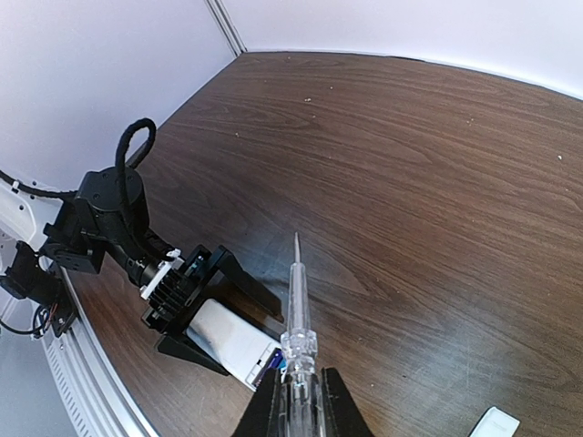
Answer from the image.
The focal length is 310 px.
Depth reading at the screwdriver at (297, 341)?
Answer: Approximately 9.1 centimeters.
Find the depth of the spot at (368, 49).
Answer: Approximately 57.0 centimeters.
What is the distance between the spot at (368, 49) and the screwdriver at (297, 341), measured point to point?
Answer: Approximately 63.4 centimeters.
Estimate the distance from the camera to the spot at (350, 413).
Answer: Approximately 6.3 centimeters.
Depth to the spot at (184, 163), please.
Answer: Approximately 53.8 centimeters.
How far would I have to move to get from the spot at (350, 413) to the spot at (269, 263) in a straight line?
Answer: Approximately 29.4 centimeters.
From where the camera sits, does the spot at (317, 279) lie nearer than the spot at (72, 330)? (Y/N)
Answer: Y.
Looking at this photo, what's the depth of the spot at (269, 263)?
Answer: Approximately 35.4 centimeters.
